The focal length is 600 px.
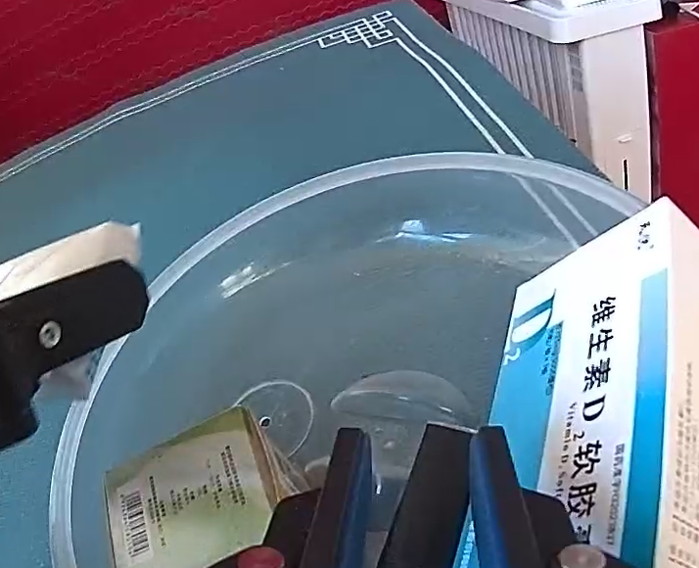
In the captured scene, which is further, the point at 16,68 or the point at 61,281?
the point at 16,68

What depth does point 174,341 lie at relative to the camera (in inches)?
9.12

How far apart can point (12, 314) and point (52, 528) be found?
0.324 feet

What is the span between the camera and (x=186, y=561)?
0.135 metres

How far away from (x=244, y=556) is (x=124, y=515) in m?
0.088

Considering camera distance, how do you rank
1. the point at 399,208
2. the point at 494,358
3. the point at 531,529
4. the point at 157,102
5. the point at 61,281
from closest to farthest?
the point at 531,529 < the point at 61,281 < the point at 494,358 < the point at 399,208 < the point at 157,102

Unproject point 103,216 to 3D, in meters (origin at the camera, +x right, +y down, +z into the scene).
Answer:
(-0.172, -0.046, 0.393)

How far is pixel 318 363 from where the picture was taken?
224mm

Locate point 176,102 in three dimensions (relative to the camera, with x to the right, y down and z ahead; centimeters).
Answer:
(-16.0, -16.4, 51.9)

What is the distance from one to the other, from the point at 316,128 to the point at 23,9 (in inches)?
41.64

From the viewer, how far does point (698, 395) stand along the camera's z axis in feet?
0.366

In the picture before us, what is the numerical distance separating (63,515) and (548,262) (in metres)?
0.192

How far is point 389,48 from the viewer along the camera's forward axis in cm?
46.4

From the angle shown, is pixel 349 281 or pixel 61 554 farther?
pixel 349 281

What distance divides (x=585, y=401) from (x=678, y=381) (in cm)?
2.6

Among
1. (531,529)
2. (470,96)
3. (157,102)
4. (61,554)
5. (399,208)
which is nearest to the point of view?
(531,529)

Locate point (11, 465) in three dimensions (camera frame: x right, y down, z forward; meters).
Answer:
(-0.162, 0.083, 0.244)

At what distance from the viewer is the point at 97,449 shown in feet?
0.638

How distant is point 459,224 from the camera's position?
0.235m

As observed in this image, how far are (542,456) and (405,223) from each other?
0.426ft

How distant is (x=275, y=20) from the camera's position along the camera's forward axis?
1.192 metres

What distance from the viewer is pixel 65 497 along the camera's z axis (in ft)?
0.579

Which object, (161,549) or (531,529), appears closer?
(531,529)
